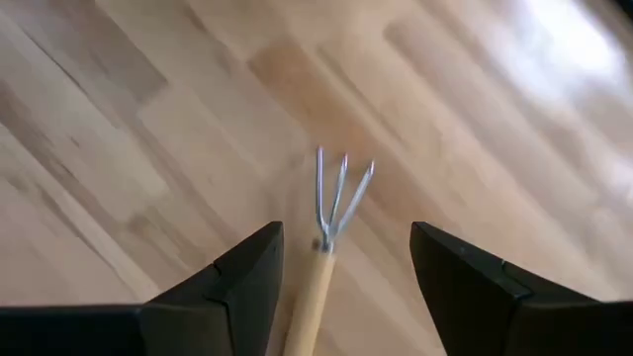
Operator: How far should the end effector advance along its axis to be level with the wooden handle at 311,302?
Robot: 5.4 cm
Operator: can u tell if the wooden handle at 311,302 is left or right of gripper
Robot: Left
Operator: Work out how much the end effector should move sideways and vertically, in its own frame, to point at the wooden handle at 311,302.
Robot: Left: 1.7 cm, then down: 7.9 cm
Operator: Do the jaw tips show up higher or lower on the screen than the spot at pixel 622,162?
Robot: Lower
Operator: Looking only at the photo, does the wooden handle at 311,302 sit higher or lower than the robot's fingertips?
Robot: Lower
